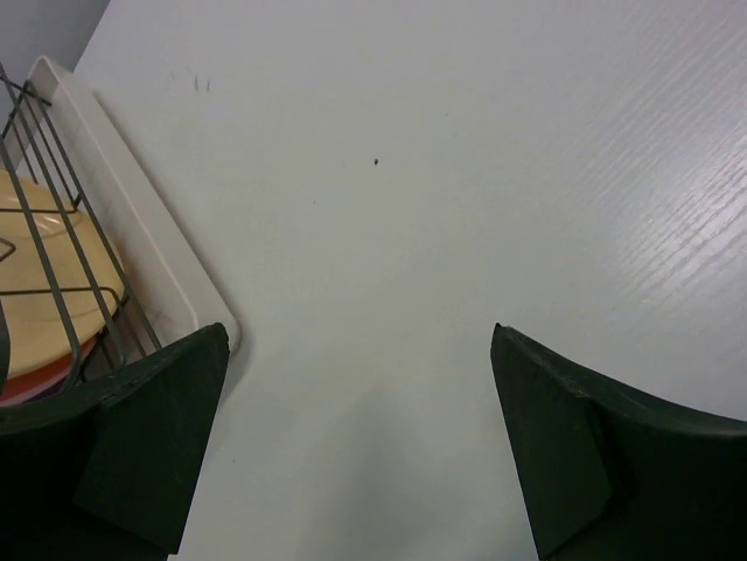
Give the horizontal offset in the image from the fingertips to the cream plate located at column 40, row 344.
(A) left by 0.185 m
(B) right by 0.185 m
(A) left by 0.185 m
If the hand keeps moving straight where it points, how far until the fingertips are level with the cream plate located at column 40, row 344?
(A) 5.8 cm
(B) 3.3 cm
(A) 5.8 cm
